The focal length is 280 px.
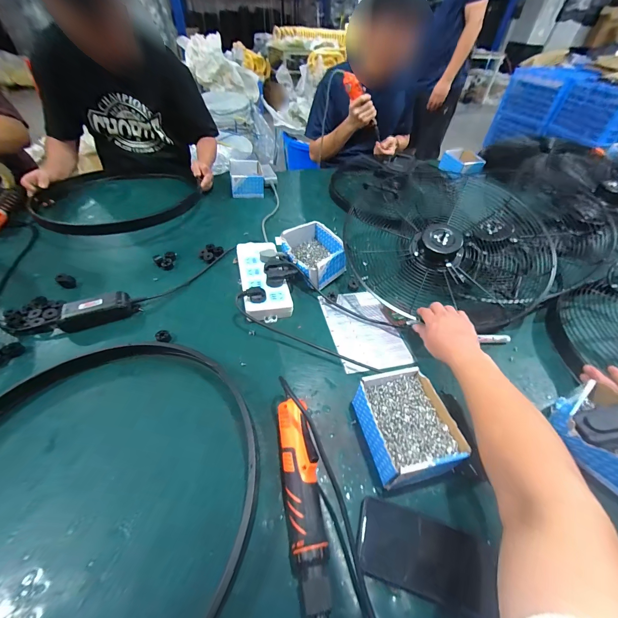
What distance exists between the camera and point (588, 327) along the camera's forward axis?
0.64 metres

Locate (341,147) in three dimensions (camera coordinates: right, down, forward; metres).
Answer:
(0.144, -0.707, 1.221)

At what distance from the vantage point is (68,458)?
1.315ft

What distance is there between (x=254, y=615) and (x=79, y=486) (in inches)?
11.12

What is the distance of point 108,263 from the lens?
0.73 m

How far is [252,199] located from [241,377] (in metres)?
0.71

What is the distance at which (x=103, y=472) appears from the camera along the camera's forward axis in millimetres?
394

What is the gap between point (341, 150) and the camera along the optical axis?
1.23 metres

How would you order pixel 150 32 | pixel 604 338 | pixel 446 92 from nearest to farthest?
pixel 604 338 → pixel 150 32 → pixel 446 92

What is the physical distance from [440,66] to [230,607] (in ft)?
8.74

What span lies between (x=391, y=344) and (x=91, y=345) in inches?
23.33

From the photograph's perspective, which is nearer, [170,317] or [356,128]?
[170,317]

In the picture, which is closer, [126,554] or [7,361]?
[126,554]

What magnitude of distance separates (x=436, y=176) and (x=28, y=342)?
1.11 m

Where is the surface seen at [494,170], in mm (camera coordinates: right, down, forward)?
(910, -680, 1362)

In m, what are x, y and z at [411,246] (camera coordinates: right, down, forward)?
(0.250, -0.152, 0.677)

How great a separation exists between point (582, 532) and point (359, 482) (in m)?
0.23

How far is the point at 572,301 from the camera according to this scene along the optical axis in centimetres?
68.0

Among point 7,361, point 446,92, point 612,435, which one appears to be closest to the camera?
point 612,435

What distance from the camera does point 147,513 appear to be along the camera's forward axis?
363mm

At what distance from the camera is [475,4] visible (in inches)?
64.97

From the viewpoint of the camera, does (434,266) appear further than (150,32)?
No

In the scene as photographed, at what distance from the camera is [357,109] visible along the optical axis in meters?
1.06
